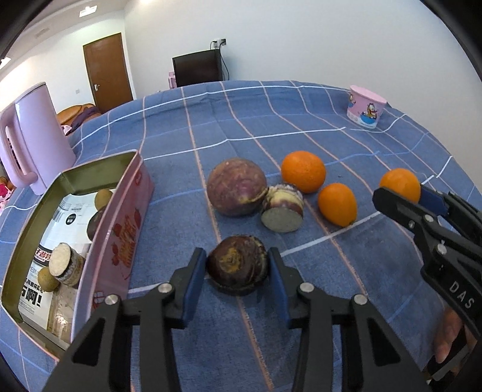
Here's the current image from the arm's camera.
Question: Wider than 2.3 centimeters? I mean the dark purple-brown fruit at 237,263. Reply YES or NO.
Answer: YES

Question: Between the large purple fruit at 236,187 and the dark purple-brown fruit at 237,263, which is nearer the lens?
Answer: the dark purple-brown fruit

